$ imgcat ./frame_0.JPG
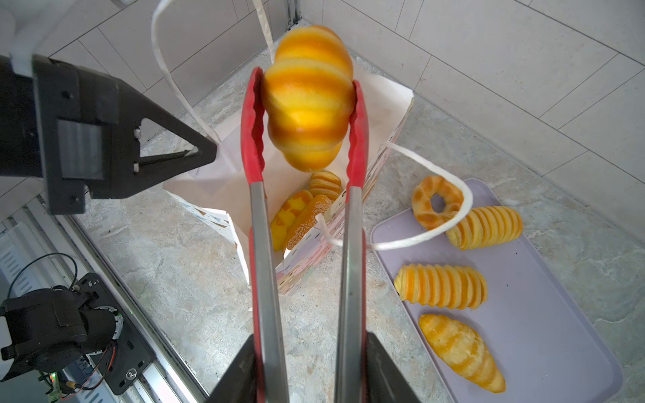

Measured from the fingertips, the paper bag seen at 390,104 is 19.1cm away.
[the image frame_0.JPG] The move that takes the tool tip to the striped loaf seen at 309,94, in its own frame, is 0.1cm right, 8.8cm up and 6.6cm forward.
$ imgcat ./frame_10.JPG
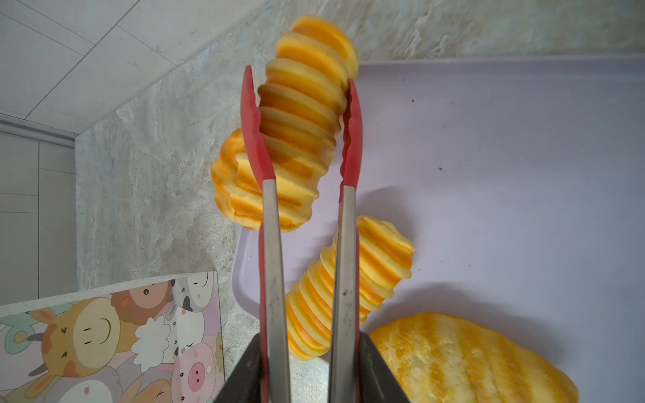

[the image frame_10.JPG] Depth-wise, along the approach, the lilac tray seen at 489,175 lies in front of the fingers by 10.8cm.
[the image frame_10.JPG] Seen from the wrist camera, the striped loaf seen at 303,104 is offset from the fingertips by 0.2cm left.
